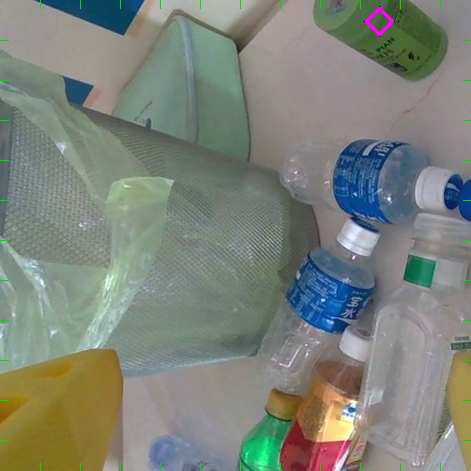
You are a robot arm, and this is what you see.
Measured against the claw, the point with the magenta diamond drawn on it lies right.
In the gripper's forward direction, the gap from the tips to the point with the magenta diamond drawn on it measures 26.0cm.
